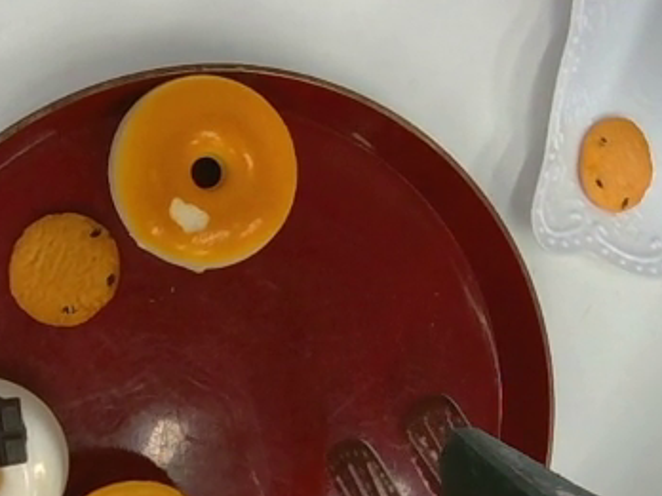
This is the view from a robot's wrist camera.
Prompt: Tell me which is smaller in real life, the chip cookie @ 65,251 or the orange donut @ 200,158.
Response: the chip cookie

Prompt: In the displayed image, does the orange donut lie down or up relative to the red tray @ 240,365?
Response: up

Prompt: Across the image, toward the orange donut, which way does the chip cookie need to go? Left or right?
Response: right

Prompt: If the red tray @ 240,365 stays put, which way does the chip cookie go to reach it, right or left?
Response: right

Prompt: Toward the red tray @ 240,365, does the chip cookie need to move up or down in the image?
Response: down

